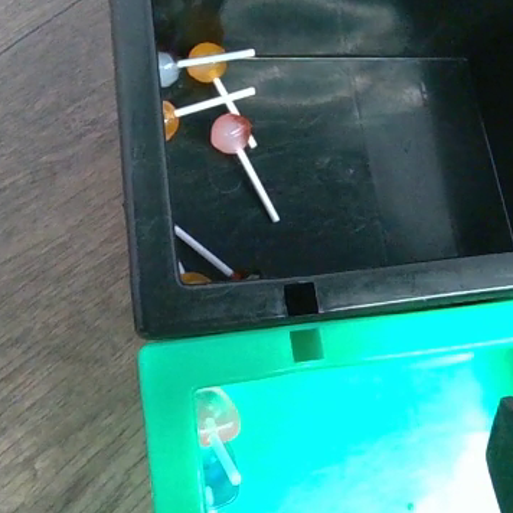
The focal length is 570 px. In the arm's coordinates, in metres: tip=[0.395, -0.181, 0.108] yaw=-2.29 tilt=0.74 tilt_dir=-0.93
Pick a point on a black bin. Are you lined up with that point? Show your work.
Black bin: at (430, 159)
Spot straight below the gripper: (214, 432)
Gap right in the image ≈ 0.100 m
Gap up in the image ≈ 0.098 m
Image right, in the arm's axes = (cos(yaw), sin(yaw)) = (cos(-2.29), sin(-2.29)) = (-0.659, -0.752)
Image up, in the arm's axes = (-sin(yaw), cos(yaw)) = (0.752, -0.659)
Move = gap right × image right + gap up × image up = 0.100 × (-0.659, -0.752) + 0.098 × (0.752, -0.659) = (0.008, -0.140) m
Goal = tip + move = (0.395, -0.181) + (0.008, -0.140) = (0.403, -0.321) m
Length of the move = √(0.008² + (-0.140)²) = 0.140 m
Lined up (within 0.02 m)? 0.140 ≥ 0.02, so no
